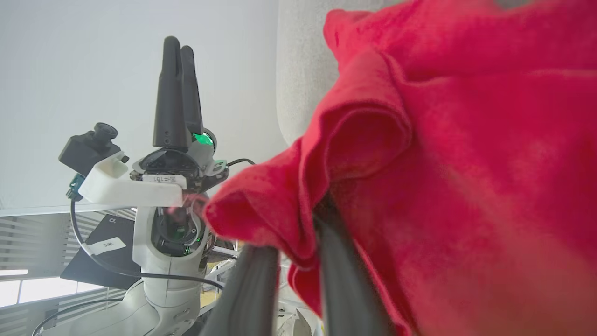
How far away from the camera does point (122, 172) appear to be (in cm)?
18.8

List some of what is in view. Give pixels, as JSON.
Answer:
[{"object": "red cloth", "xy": [466, 164]}]

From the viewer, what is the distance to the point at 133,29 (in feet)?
1.749

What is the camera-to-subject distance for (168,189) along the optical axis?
174 mm

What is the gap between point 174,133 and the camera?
7.03 inches

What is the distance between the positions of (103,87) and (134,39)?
0.465 feet

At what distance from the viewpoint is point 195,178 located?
19.6cm

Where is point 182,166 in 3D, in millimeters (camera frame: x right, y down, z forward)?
(-96, 1, 189)

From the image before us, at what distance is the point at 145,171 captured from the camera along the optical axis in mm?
182

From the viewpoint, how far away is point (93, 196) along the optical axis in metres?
0.171

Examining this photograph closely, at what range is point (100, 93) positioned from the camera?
0.557 meters

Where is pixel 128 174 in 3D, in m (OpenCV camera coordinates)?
(-0.139, 0.007, 0.185)
